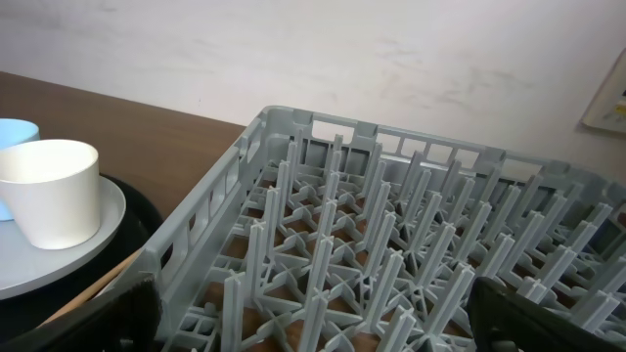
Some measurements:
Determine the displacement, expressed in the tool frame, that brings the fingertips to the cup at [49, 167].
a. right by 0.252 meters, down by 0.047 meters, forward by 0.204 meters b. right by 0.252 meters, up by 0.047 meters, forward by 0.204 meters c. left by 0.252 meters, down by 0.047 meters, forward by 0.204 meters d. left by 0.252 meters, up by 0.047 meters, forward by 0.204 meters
c
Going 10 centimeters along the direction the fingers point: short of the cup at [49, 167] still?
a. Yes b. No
a
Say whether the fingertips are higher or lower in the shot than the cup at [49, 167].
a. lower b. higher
a
